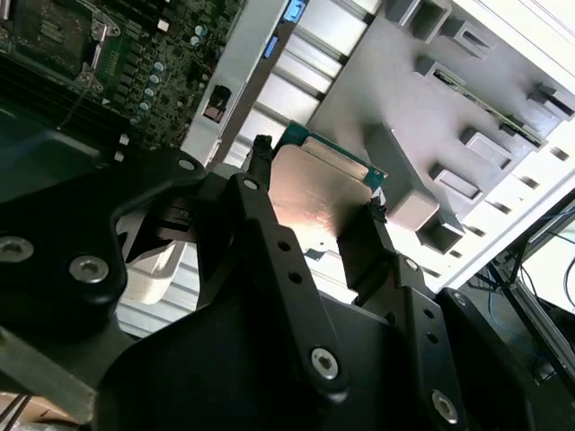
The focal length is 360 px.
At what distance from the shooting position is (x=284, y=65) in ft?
1.107

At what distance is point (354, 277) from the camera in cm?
13.5

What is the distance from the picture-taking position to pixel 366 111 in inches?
13.90

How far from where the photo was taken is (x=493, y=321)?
172.5 centimetres

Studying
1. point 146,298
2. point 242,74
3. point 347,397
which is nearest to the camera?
point 347,397

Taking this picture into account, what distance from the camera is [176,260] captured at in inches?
11.00

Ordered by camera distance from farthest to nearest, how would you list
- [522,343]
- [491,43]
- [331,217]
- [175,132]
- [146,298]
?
[522,343] → [175,132] → [491,43] → [146,298] → [331,217]

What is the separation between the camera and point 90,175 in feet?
0.275

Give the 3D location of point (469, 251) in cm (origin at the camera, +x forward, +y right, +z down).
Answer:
(45.4, 23.5, 4.9)

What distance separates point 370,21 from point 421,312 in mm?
300

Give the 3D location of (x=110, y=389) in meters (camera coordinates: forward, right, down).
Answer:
(0.053, -0.026, 0.026)

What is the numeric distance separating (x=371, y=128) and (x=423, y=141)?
0.057 m

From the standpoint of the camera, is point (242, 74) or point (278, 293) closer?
point (278, 293)

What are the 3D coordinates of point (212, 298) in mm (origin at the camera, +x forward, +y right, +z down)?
(97, -20, 23)

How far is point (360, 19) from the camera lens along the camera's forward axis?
0.314 metres

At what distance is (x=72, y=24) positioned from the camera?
11.82 inches

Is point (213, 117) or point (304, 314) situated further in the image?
point (213, 117)

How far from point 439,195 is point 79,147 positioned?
0.389 m

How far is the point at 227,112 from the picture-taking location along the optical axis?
19.2cm

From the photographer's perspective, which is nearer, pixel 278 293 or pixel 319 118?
pixel 278 293

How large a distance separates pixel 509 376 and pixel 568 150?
1.294 feet

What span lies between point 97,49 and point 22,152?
111mm

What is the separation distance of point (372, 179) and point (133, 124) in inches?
11.00
